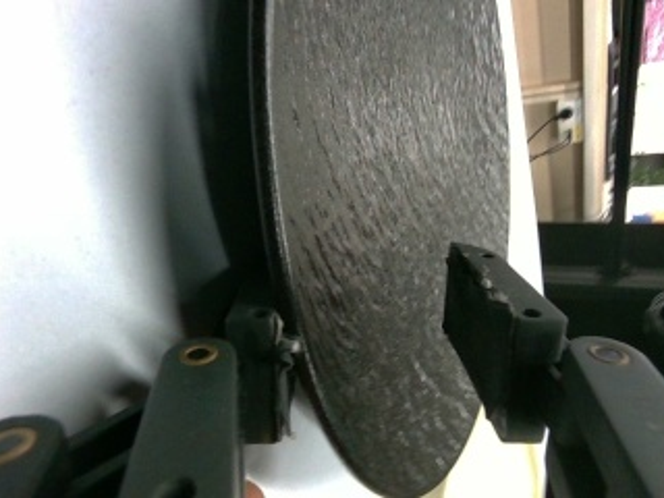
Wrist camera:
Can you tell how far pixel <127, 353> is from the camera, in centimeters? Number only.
8.3
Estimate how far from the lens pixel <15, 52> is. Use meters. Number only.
0.066
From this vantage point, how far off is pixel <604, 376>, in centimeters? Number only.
6.4
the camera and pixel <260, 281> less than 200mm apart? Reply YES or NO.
YES
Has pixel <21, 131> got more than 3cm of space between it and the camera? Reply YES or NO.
YES
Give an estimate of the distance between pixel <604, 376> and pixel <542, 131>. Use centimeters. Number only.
149.9
